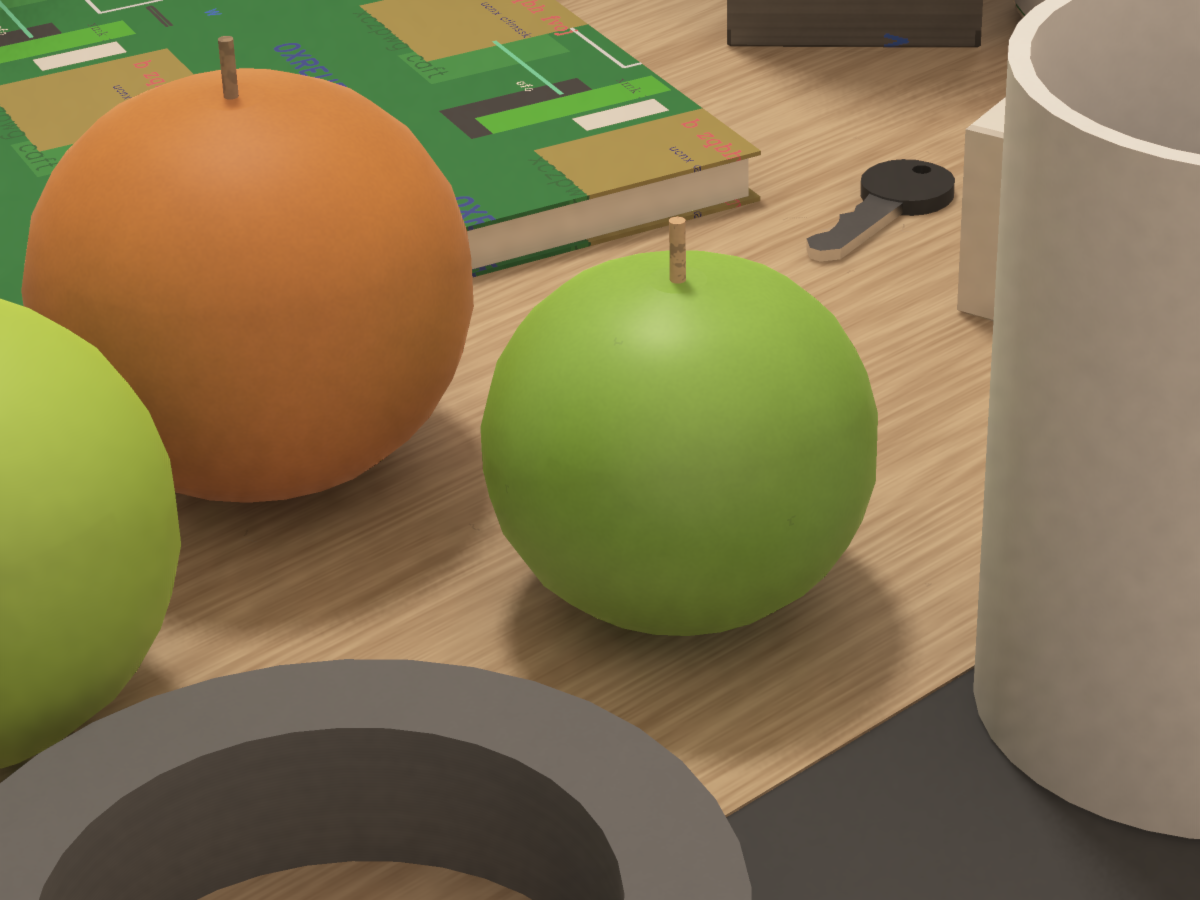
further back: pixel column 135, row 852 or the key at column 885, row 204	key at column 885, row 204
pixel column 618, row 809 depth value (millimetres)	384
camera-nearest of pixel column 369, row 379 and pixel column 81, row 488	pixel column 81, row 488
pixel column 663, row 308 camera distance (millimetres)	434
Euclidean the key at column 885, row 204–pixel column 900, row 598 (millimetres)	136
